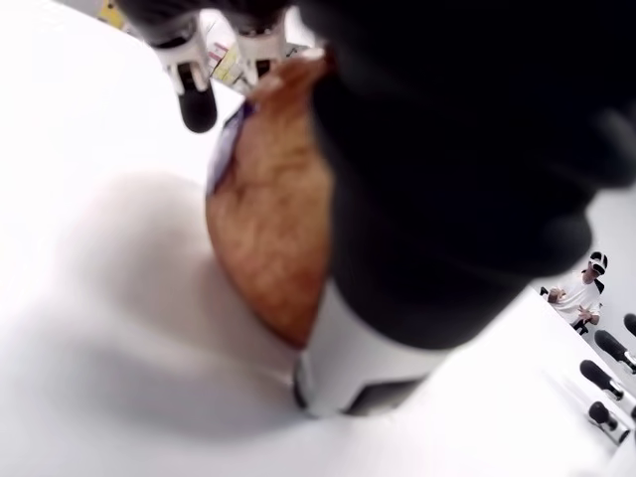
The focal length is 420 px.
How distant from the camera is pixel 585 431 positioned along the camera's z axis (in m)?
0.175

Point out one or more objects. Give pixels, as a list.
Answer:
- apple [267, 230]

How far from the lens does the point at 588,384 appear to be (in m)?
0.218

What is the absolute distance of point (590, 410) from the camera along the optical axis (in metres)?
0.187

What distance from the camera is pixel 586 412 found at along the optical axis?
19.2cm
